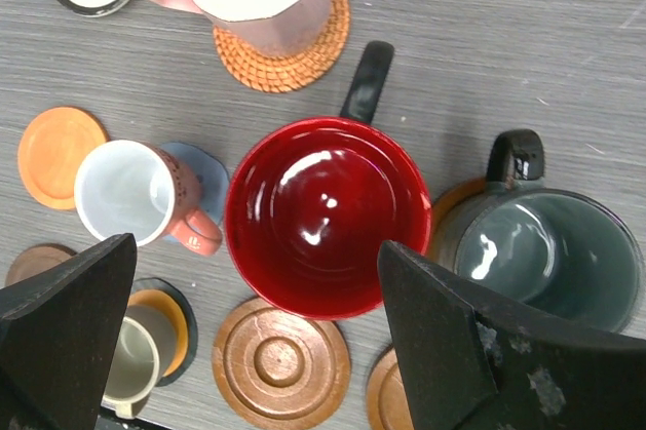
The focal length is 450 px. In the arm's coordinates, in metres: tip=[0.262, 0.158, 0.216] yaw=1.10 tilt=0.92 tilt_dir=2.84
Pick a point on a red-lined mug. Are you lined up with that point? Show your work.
Red-lined mug: pixel (327, 211)
Going straight down, the gripper lands at: (311, 225)
Offset right in the image ~ 0.012 m
Offset up in the image ~ 0.009 m
Image right, in the arm's axes = (cos(yaw), sin(yaw)) = (cos(1.10), sin(1.10)) = (0.454, 0.891)
Image up, in the arm's axes = (-sin(yaw), cos(yaw)) = (-0.891, 0.454)
Move = offset right * image right + offset up * image up = 0.012 * (0.454, 0.891) + 0.009 * (-0.891, 0.454) = (-0.003, 0.015) m
New position = tip + move = (0.262, 0.158) + (-0.003, 0.015) = (0.259, 0.173) m
Distance to move = sqrt((-0.003)**2 + 0.015**2) = 0.015 m
Lined up (within 0.02 m)? 0.015 < 0.02, so yes
